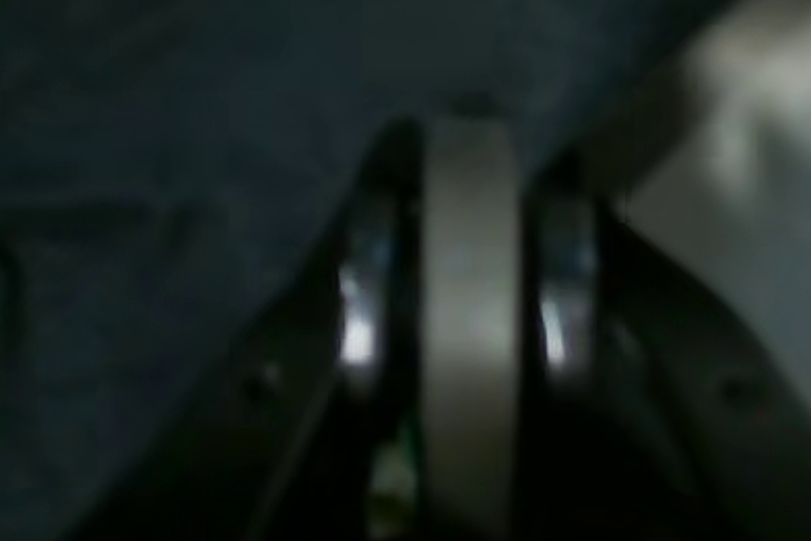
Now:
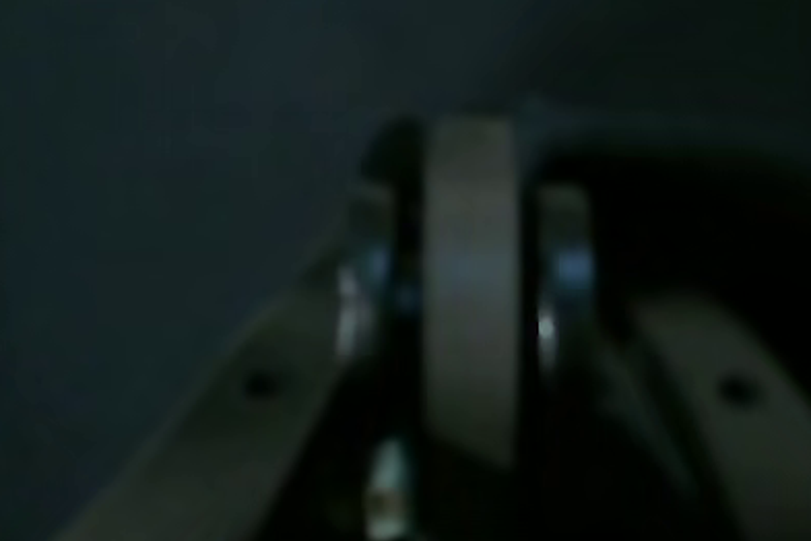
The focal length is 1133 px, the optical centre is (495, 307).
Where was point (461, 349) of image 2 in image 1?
moved
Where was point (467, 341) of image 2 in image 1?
moved
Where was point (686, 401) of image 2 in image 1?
on the gripper
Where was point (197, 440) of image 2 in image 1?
on the gripper
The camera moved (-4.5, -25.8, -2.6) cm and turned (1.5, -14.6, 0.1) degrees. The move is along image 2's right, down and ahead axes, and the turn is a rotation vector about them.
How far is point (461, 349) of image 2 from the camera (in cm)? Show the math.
Match in image 1: it moved, so can't triangulate
Depth by eye ≈ 9.8 cm
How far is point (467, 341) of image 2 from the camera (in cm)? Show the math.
Match in image 1: it moved, so can't triangulate
Depth by eye ≈ 9.8 cm
